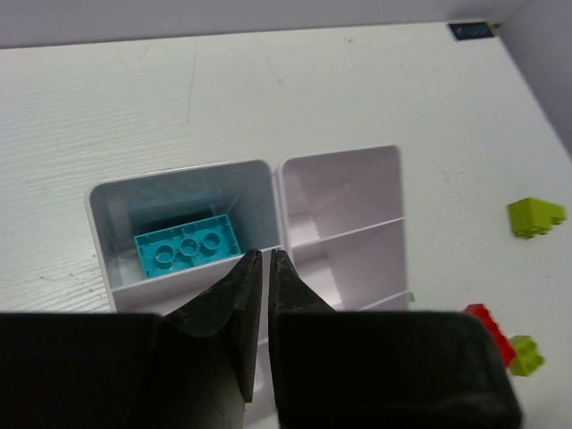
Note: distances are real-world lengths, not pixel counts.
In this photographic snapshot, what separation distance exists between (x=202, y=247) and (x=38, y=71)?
22.3cm

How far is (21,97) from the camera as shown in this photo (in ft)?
0.945

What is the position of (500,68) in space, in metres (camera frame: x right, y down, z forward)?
(0.358, -0.241, 0.560)

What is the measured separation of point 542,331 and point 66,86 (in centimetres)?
57.2

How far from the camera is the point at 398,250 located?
255 millimetres

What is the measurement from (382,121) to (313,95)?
0.095 m

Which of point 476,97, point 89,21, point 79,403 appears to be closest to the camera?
point 79,403

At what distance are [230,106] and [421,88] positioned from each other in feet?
0.904

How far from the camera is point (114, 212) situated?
190 mm

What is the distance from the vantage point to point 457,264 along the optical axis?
0.401 metres

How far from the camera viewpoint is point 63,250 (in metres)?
0.266

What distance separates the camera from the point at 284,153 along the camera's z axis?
0.363m

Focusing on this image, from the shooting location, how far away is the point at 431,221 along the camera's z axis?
16.00 inches

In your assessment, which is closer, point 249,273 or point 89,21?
point 249,273

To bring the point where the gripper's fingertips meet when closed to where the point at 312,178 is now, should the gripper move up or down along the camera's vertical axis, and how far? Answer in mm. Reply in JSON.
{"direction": "up", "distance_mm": 44}

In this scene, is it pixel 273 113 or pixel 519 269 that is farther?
pixel 519 269

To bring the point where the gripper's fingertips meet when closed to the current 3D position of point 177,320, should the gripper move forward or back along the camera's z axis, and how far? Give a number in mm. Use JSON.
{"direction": "back", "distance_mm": 76}

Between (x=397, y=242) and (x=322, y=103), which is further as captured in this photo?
(x=322, y=103)

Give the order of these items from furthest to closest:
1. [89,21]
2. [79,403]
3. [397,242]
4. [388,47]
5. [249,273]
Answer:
[388,47]
[89,21]
[397,242]
[249,273]
[79,403]

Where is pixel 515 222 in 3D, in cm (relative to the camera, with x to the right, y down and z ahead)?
(30.4, 0.5, 44.7)

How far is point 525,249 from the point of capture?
1.473ft

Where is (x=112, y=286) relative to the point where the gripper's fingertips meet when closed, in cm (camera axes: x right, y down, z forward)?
(-7.9, 1.8, 2.7)

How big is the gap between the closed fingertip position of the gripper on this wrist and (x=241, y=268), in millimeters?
33

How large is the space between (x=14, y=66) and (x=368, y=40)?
15.66 inches

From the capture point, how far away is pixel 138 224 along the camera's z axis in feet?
0.729

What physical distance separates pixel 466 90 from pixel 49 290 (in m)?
0.562

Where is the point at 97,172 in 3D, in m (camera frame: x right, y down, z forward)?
(-0.152, -0.038, 0.293)
